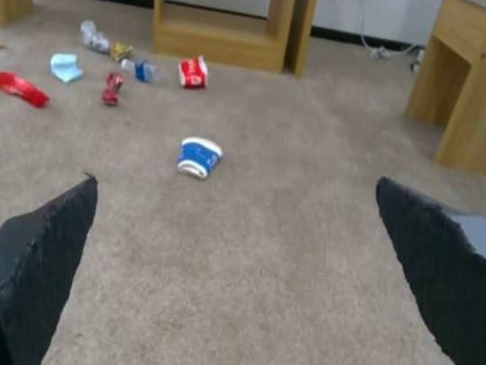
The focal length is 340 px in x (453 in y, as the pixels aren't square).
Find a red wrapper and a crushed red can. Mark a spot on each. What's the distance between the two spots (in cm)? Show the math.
Red wrapper: pixel (9, 82), depth ≈ 105.5 cm
Crushed red can: pixel (194, 68), depth ≈ 129.5 cm
Offset in the image plane ≈ 57.5 cm
Depth offset = 129.5 - 105.5 = 24.0 cm
Straight-line distance = √(offset in the image plane² + depth offset²) = √(57.5² + 24.0²) = 62.3 cm
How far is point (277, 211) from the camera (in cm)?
84.8
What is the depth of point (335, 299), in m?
0.679
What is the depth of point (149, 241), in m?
0.718
